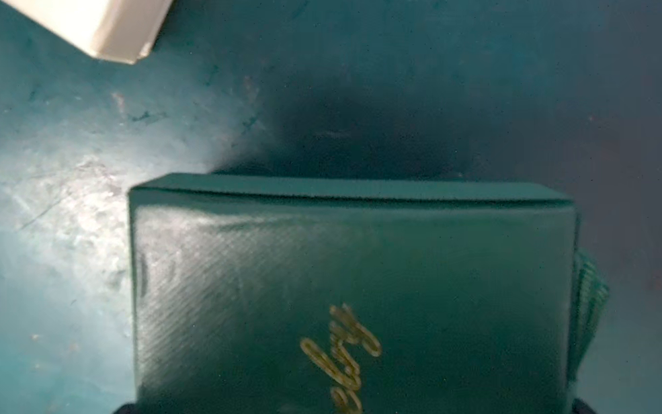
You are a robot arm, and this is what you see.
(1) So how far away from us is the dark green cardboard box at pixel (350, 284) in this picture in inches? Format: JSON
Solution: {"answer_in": 3.3}
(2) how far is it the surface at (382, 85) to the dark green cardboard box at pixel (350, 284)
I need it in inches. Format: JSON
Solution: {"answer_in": 2.9}
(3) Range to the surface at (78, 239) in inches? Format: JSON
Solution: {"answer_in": 5.7}
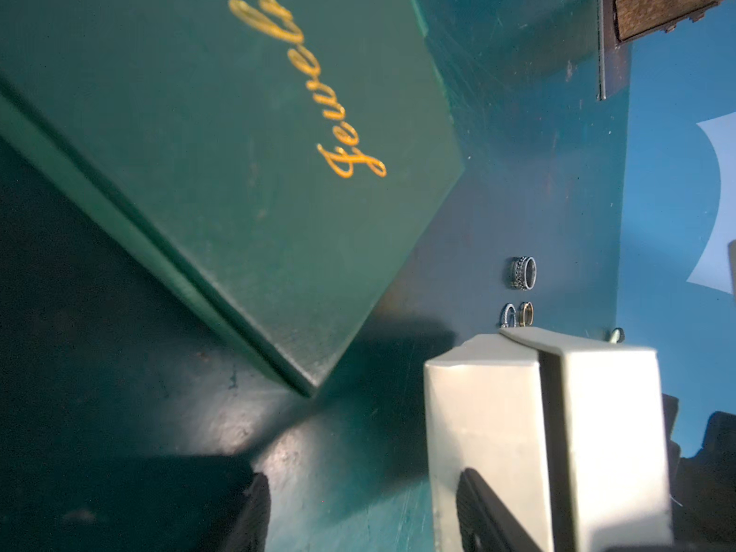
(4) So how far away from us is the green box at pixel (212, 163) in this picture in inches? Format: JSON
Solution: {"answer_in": 2.0}
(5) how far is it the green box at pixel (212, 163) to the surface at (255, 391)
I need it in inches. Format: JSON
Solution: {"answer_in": 2.5}
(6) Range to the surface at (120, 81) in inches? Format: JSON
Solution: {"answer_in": 1.7}
